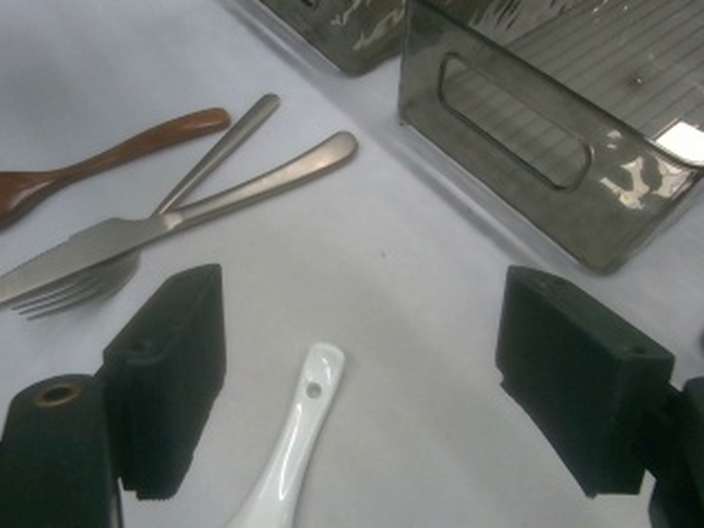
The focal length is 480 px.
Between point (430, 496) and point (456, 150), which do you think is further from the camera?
point (456, 150)

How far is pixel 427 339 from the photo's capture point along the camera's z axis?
0.715 feet

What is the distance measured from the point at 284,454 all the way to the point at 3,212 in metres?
0.204

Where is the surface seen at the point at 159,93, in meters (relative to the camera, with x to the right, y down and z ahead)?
(-0.127, -0.112, 0.306)

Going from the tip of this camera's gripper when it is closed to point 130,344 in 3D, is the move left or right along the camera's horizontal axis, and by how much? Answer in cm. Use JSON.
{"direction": "left", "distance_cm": 3.5}

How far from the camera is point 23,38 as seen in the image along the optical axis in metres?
0.340

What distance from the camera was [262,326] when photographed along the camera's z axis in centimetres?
22.1

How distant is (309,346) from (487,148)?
131 millimetres

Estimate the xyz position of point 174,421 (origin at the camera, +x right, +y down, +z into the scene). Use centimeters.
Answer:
(-2.7, 2.4, 7.1)

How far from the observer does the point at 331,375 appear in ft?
0.667

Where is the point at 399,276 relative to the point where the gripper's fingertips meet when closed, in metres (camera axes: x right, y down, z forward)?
(0.022, -0.001, 0.123)

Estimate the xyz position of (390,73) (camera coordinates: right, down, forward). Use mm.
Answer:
(24, -124, 312)

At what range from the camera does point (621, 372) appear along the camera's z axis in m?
0.068

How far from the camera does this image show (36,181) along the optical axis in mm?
259

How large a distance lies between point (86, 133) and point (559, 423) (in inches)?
12.11

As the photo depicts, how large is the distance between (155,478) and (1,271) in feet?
0.753

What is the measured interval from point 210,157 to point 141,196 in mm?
45

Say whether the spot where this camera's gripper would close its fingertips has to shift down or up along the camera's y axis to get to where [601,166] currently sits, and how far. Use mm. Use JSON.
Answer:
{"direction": "up", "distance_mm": 45}

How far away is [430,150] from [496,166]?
0.147 ft

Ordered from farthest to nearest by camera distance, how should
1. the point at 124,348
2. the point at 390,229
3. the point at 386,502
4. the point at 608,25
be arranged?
the point at 608,25 → the point at 390,229 → the point at 386,502 → the point at 124,348

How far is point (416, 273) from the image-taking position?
23.6 centimetres

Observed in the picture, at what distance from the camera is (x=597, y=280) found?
9.18 inches

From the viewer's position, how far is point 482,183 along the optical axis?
26.1 centimetres

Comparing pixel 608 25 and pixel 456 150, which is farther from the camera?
pixel 608 25

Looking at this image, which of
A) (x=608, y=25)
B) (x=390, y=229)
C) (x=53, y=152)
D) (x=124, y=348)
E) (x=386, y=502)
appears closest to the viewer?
(x=124, y=348)

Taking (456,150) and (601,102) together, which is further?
(601,102)

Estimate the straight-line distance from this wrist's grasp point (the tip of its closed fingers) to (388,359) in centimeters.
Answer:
10.8
